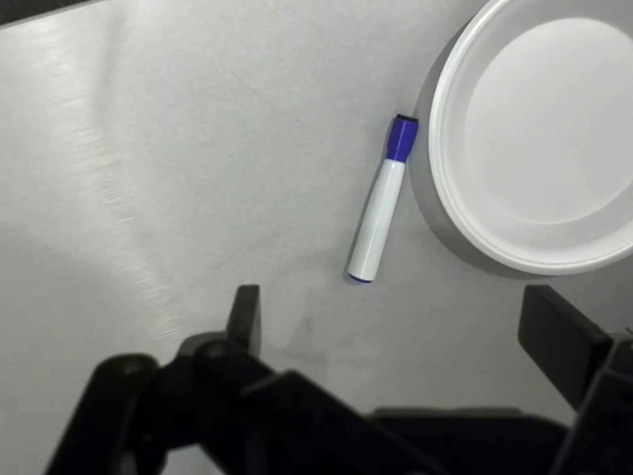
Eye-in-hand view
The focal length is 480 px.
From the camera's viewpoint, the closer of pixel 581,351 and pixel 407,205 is pixel 581,351.
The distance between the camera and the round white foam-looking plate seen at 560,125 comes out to 38.1 cm.
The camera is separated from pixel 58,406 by 39.5 cm.
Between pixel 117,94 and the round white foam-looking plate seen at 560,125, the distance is 33.0 cm.
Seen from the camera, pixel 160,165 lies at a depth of 35.0 cm.
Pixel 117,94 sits 33.4 cm from the camera.
